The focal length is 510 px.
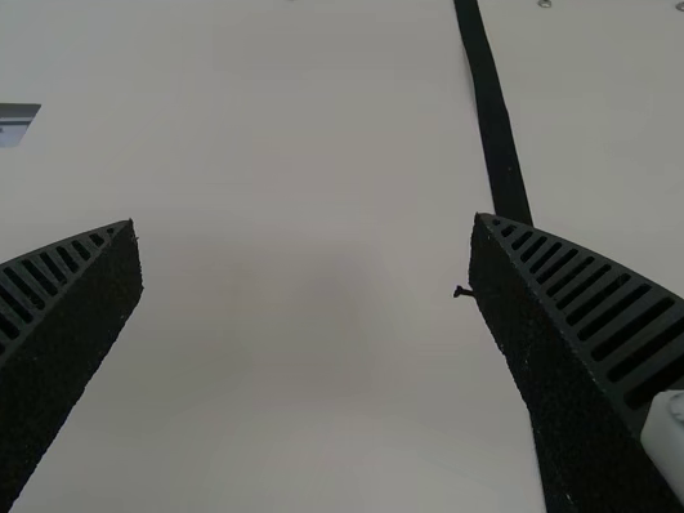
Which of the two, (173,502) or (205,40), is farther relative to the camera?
(205,40)

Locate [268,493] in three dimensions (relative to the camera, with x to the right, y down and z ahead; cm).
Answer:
(-3.6, 11.4, 24.8)

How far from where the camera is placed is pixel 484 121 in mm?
398

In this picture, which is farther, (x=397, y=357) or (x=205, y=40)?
(x=205, y=40)

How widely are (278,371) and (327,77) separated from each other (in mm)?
264

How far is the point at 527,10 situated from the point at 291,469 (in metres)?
0.472

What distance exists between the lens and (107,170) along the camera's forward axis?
0.367 m

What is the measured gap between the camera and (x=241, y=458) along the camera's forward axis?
0.256 metres

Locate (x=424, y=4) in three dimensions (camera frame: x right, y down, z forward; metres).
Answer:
(0.083, -0.253, 0.498)

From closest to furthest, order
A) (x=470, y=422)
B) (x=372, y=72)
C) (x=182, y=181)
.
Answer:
1. (x=470, y=422)
2. (x=182, y=181)
3. (x=372, y=72)

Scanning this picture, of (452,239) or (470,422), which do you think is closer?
(470,422)

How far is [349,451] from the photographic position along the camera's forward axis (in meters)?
0.259

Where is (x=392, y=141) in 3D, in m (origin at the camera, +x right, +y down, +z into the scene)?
(0.038, -0.088, 0.386)

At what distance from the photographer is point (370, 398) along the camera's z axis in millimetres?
274

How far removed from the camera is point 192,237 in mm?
333

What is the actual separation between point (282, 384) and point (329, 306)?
54mm

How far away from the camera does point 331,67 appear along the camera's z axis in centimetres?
43.8

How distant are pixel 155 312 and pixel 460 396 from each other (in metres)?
0.182

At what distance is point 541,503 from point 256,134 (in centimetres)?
30.3

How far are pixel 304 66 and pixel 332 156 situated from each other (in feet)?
0.378

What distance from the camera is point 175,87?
0.422 meters

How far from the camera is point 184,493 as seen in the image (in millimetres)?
247

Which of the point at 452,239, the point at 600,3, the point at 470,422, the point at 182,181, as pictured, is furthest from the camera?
the point at 600,3
